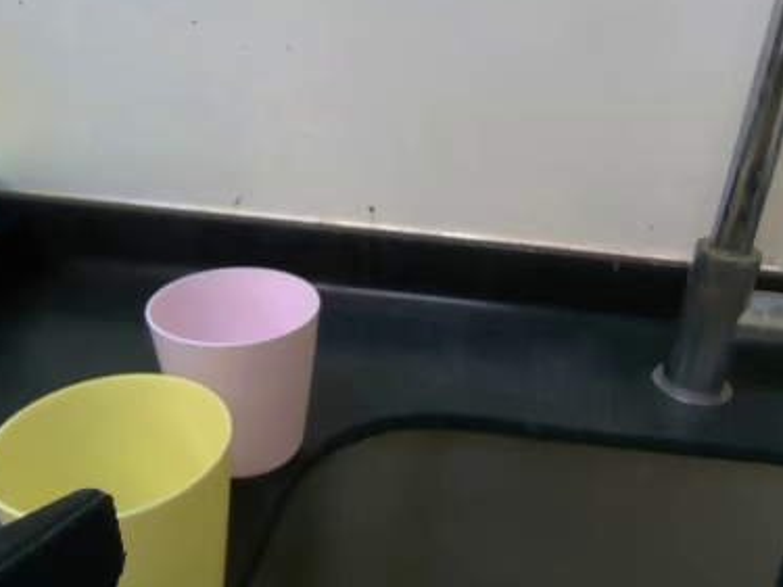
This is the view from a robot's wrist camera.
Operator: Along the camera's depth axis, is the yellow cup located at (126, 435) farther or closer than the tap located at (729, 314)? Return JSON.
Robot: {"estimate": "closer"}
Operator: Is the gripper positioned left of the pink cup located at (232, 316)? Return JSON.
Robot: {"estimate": false}
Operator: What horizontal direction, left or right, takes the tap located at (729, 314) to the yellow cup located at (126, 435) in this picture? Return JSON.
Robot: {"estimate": "left"}
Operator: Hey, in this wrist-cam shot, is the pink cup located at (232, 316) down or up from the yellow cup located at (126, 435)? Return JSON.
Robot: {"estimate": "up"}
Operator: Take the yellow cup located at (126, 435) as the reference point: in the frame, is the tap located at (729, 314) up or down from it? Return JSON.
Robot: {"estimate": "up"}
